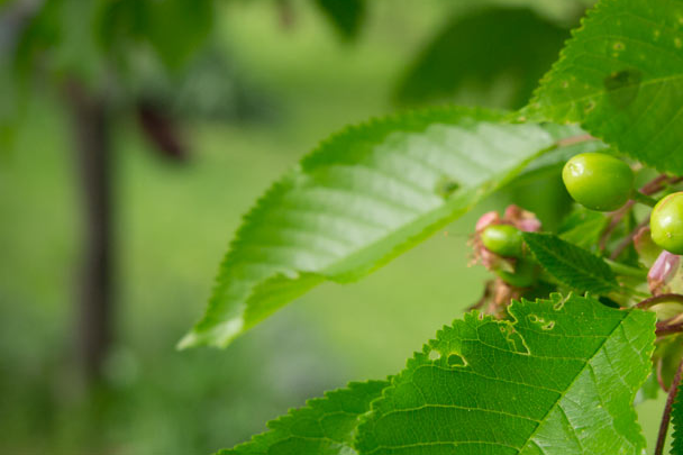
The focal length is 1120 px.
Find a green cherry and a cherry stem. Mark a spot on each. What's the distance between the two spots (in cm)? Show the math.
Green cherry: at (598, 181), depth ≈ 19.8 cm
Cherry stem: at (672, 299), depth ≈ 19.3 cm
Gap across the image ≈ 2.4 cm
Depth gap = 19.8 − 19.3 = 0.5 cm
Straight-line distance = √(gap across the image² + depth gap²) = √(2.4² + 0.5²) = 2.5 cm
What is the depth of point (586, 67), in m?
0.202
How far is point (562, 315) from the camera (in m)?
0.184
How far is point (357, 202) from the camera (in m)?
0.251
